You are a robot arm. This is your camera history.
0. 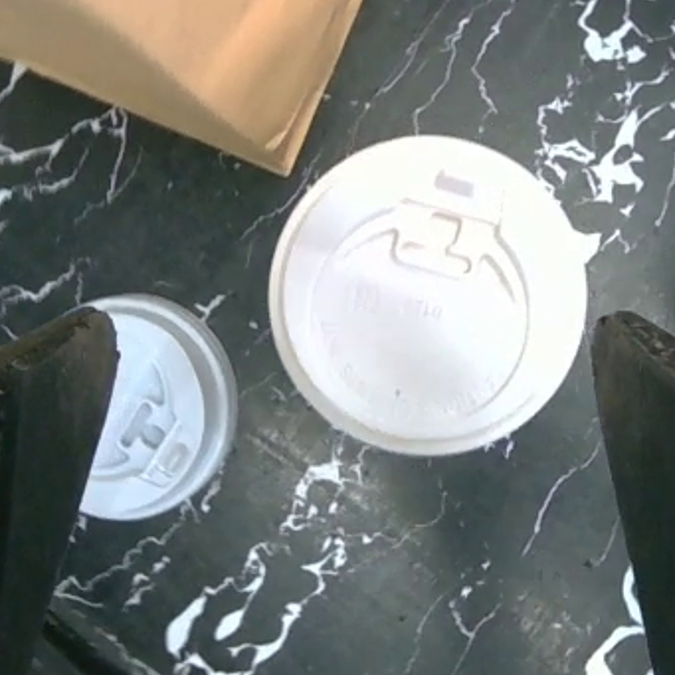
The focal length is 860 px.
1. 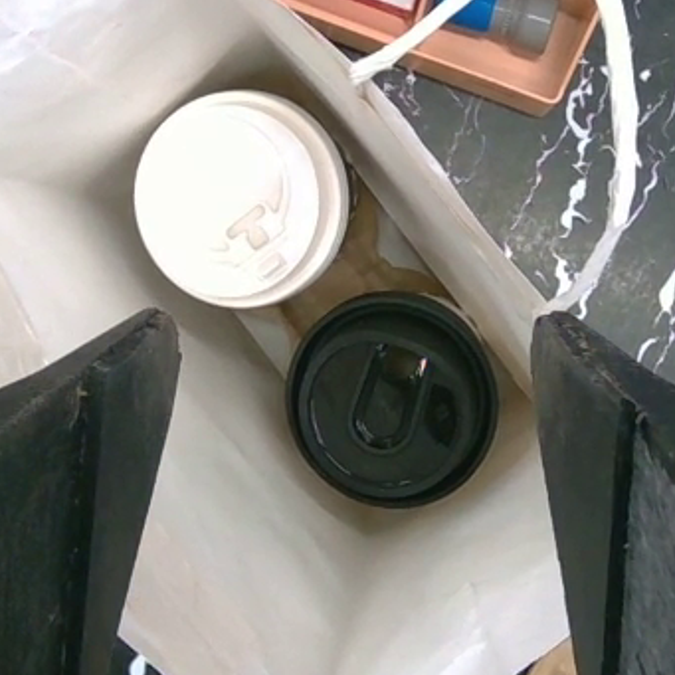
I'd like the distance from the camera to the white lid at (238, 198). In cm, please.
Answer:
34.3 cm from the camera.
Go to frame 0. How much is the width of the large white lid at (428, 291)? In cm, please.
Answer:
Just about 8.7 cm.
